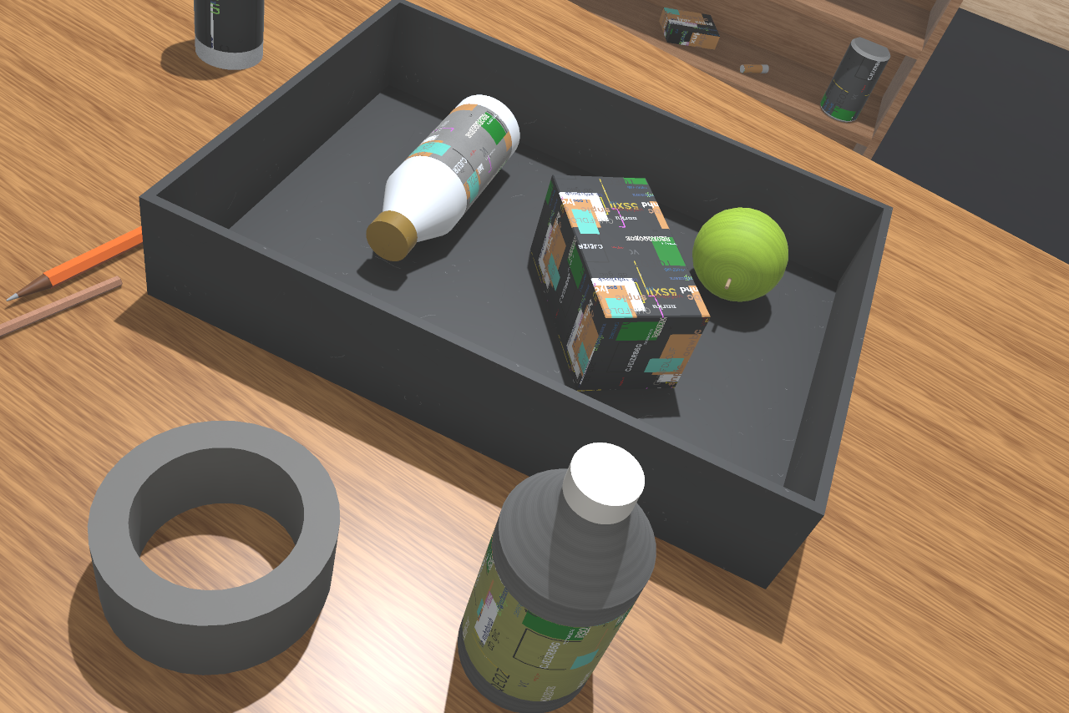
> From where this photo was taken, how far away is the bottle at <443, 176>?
25.0 inches.
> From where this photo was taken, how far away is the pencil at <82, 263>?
22.7 inches.
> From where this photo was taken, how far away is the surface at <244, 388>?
21.8 inches.
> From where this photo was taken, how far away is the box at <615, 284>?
22.7 inches.
